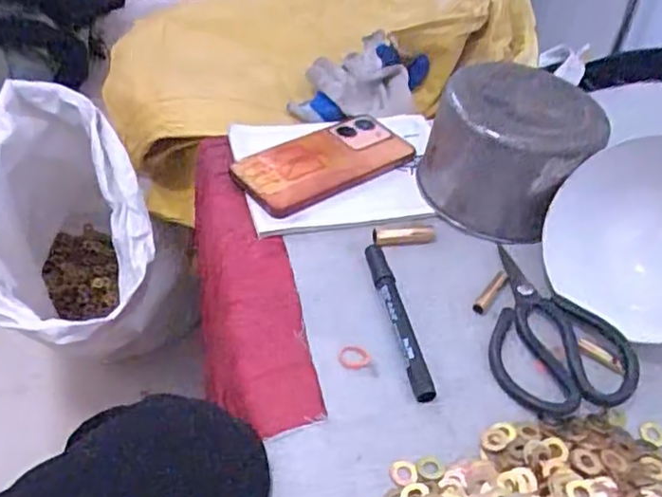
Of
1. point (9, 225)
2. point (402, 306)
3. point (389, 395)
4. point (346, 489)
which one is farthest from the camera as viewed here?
point (9, 225)

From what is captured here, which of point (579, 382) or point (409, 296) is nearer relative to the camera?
point (579, 382)

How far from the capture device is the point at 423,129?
590mm

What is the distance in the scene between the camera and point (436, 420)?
0.394 meters

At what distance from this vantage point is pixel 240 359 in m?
0.430

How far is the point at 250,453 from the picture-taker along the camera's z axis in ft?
1.180

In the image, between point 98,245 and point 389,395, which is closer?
point 389,395

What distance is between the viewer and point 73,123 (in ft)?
2.298

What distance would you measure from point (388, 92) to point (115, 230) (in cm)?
35.9

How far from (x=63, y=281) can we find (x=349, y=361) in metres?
0.681

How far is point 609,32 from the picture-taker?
3.527ft

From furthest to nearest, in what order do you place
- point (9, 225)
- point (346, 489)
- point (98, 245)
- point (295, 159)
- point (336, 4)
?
1. point (98, 245)
2. point (336, 4)
3. point (9, 225)
4. point (295, 159)
5. point (346, 489)

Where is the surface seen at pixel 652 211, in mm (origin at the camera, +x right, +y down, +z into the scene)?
(235, -27, 463)

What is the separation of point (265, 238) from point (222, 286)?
0.054 m

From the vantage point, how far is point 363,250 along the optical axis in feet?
1.597

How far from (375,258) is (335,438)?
145 millimetres

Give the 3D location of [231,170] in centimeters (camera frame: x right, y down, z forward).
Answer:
(-8.1, -6.4, 52.3)

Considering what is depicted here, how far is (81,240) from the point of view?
1013mm

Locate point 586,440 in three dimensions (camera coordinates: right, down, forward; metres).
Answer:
(0.155, 0.116, 0.384)

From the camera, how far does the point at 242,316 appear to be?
44.9 cm

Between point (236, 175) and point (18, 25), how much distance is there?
724 mm

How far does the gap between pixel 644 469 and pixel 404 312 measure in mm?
175

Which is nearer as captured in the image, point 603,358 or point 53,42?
point 603,358
